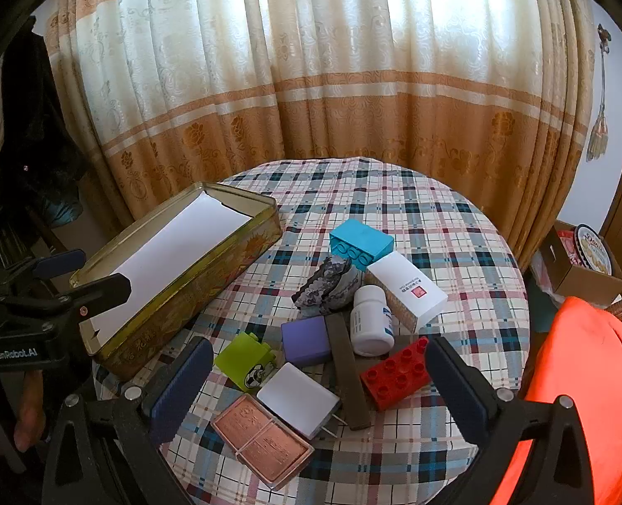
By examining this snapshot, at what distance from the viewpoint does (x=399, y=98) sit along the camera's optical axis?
0.511 meters

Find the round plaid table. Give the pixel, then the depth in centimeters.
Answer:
(461, 228), 29.2 centimeters

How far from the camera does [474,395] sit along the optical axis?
0.060 meters

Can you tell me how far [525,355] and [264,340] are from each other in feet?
0.813

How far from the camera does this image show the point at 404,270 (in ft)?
0.760

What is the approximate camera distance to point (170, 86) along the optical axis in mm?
577

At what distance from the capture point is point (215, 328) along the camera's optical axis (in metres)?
0.242

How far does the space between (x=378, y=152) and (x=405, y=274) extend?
1.569 ft

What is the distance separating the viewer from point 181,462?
0.131 meters

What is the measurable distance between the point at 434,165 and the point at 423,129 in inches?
5.18

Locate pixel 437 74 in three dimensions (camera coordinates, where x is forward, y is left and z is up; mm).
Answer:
(455, -302, 441)

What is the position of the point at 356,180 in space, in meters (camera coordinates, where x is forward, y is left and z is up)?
(0.426, -0.077, 0.125)

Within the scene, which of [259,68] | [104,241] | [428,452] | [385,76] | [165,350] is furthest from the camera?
[104,241]

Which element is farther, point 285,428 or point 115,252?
point 115,252

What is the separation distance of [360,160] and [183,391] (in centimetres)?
48.2

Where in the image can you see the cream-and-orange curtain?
(316, 83)

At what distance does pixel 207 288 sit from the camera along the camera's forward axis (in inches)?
10.09

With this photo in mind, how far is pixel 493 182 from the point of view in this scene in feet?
2.077
